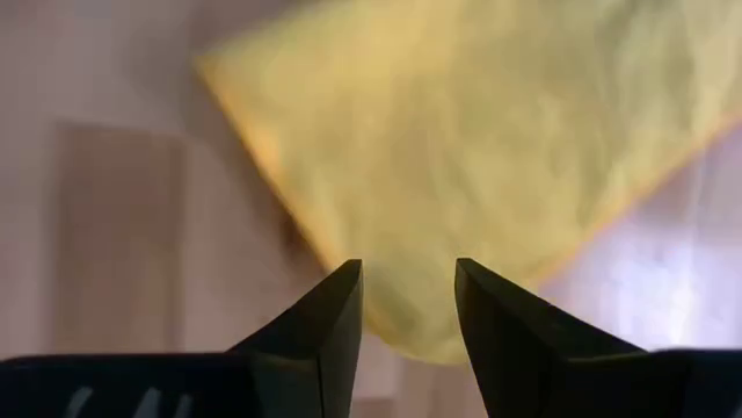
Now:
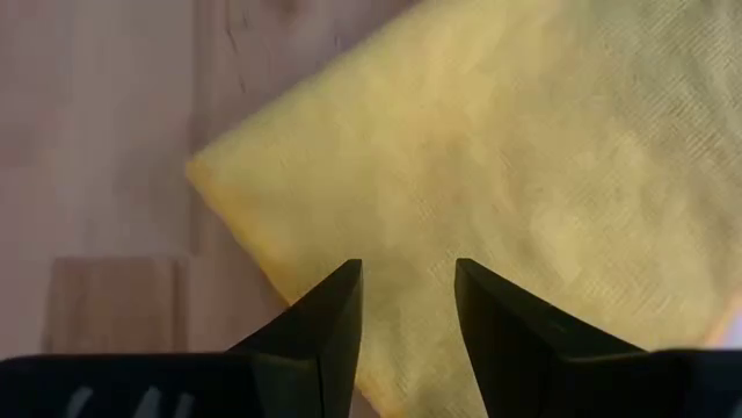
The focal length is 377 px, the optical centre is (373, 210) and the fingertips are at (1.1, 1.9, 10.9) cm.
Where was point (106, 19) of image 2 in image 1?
out of view
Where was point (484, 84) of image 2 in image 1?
[451, 33]
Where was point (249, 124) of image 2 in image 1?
[257, 33]
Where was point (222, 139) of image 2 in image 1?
[231, 42]
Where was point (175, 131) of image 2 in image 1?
[179, 23]
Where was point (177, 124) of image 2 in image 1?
[182, 17]
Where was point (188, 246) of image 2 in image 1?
[184, 128]
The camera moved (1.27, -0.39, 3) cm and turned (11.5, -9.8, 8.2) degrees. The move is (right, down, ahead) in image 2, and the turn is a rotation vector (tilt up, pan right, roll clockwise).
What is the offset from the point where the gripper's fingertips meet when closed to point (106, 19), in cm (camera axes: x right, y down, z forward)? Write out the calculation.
Same point in image 1: out of view, so can't triangulate
Depth by eye ≈ 12.7 cm
Right of the camera = (x − centre x) × depth ÷ focal length = (106 − 373) × 12.7 ÷ 377 = -9.0 cm
Down from the camera = (y − centre y) × depth ÷ focal length = (19 − 210) × 12.7 ÷ 377 = -6.4 cm
Offset = (right, down, depth) − fingertips = (-9.0, -6.4, 12.7) − (1.1, 1.9, 10.9) = (-10.1, -8.3, 1.8) cm
Is that point where the fingertips would close? no
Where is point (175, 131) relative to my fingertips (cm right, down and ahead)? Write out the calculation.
Same point in image 1: (179, 23)
Lens distortion: small
Corrected for the turn = (179, 23) rotated by (-11.5, 9.8, -8.2) degrees = (248, 140)
Parallax in x = 248 − 175 = 73 px
Pixels from centre = 248 − 373 = -125 px
Depth = (focal length × move right − pixels from centre × move ahead) ÷ parallax = (377 × 1.27 − (-125) × 3) ÷ 73 = (478.79 − (-375)) ÷ 73 = 853.79 ÷ 73 = 11.7 cm
Right of the camera = (x − centre x) × depth ÷ focal length = (175 − 373) × 11.7 ÷ 377 = -6.1 cm
Down from the camera = (y − centre y) × depth ÷ focal length = (131 − 210) × 11.7 ÷ 377 = -2.5 cm
Offset = (right, down, depth) − fingertips = (-6.1, -2.5, 11.7) − (1.1, 1.9, 10.9) = (-7.2, -4.4, 0.8) cm
Is that point where the fingertips would close? no
